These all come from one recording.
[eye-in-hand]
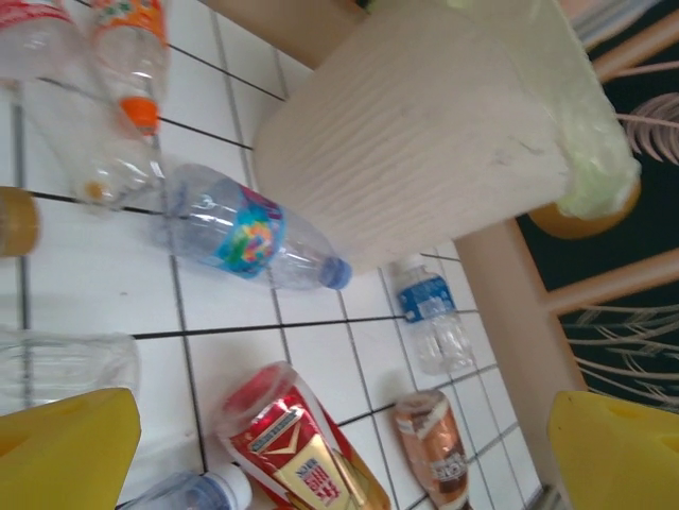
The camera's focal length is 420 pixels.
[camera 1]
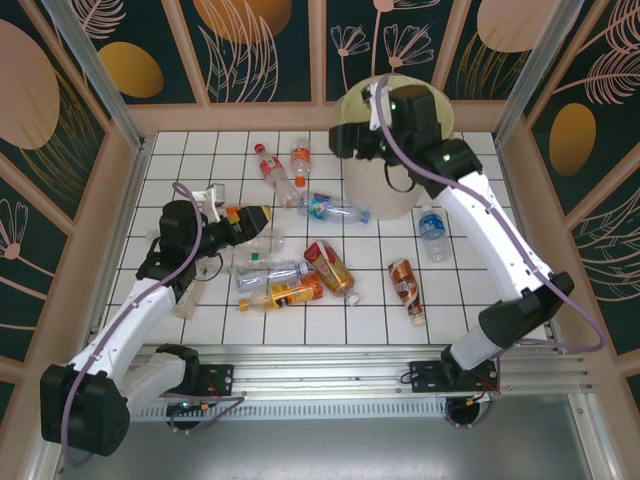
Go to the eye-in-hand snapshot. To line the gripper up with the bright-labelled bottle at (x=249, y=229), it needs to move 6.8 centimetres to the left.
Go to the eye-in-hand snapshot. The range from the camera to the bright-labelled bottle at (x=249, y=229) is 31.3 centimetres.
